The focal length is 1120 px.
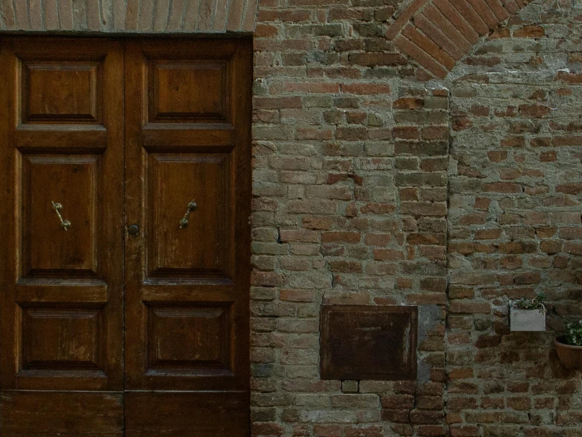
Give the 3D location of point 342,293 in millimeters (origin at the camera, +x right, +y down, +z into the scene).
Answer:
(285, 413, 6137)

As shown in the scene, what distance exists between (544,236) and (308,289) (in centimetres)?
133

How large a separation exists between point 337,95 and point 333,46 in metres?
0.27

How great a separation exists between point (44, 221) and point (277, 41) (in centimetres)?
165

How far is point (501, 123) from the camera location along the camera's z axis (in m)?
6.17

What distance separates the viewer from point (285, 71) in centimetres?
618

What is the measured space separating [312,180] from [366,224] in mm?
380

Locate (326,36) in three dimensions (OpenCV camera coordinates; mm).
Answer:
(194, -990, 6194)

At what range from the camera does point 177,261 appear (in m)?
6.32

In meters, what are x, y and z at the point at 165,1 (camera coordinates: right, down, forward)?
(-0.69, -1.18, 6.18)

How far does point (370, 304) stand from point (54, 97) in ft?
6.95

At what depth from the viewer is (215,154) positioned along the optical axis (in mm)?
6334

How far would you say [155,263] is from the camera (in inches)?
249

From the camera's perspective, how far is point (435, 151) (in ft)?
20.2

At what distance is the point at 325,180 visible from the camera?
615cm

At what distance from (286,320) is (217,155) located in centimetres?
101

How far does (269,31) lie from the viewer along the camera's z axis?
619cm

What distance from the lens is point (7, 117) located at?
20.7ft
